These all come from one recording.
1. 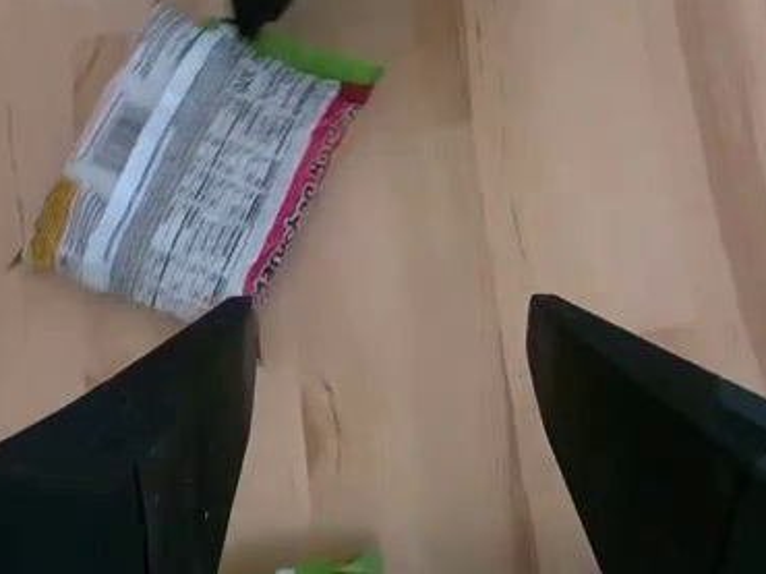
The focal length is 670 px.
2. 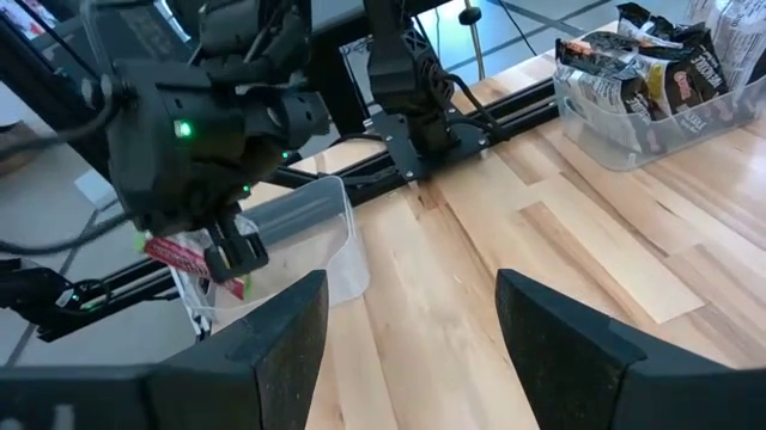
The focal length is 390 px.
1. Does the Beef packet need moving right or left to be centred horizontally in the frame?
left
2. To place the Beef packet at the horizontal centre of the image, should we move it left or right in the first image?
right
